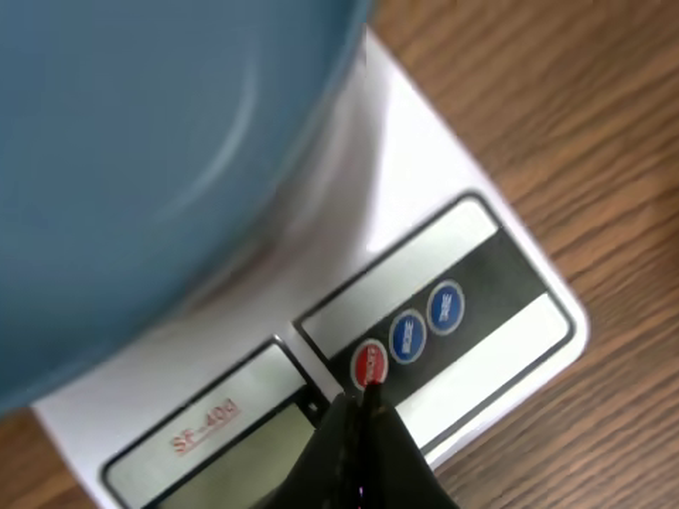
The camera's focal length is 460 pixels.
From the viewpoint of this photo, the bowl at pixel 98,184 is 15 cm away.
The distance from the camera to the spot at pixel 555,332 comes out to 14 cm.
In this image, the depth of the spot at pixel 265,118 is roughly 14 cm.
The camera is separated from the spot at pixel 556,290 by 14 cm.
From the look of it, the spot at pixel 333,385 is 14 cm from the camera.
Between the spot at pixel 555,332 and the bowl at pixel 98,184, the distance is 15 cm.
